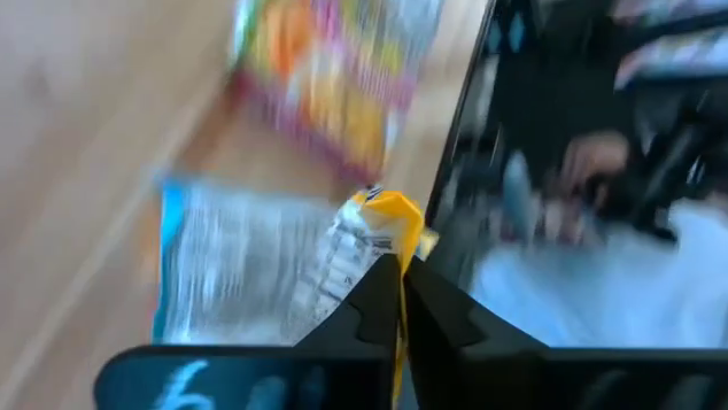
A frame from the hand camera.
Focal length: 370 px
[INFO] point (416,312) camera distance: 8 cm
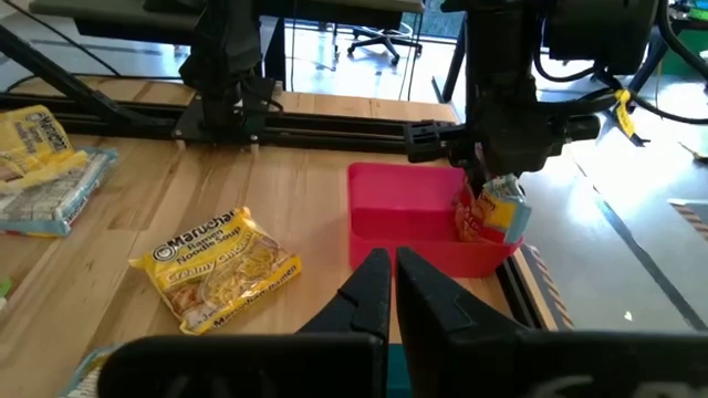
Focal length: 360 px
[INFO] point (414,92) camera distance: 276 cm
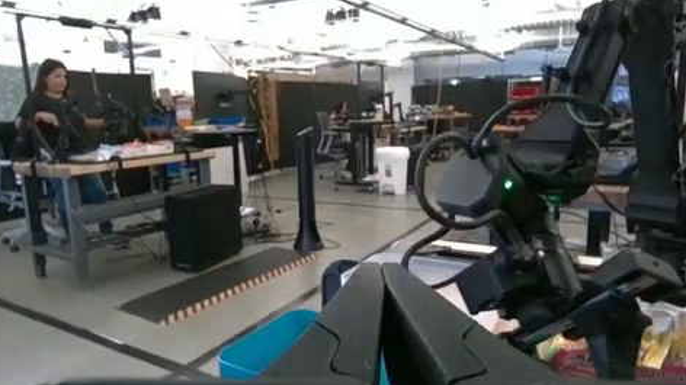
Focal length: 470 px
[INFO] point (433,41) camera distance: 567 cm
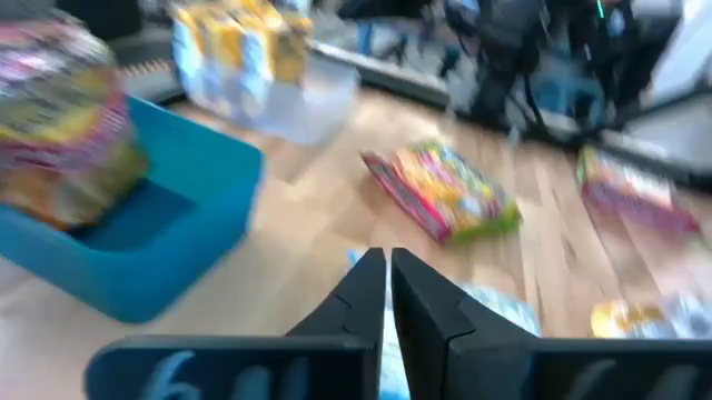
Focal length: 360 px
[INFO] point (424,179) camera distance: 35 cm
